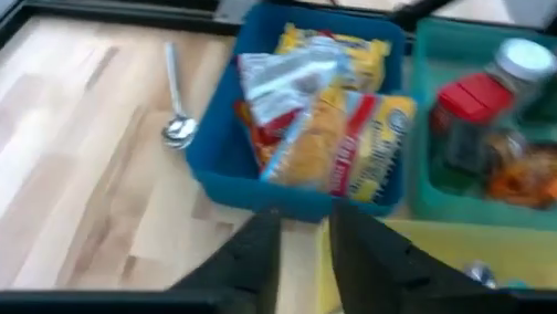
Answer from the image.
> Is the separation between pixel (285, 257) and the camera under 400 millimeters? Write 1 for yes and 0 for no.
1
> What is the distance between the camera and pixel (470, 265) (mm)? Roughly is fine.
Roughly 321 millimeters.
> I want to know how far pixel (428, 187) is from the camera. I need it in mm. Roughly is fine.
That's 301 millimeters.
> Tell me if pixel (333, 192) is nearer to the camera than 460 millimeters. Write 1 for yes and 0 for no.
1
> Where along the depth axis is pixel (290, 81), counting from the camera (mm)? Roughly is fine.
Close to 342 millimeters.
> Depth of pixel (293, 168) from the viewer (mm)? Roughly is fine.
Estimated at 301 millimeters.
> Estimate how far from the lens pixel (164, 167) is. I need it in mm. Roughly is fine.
Close to 372 millimeters.
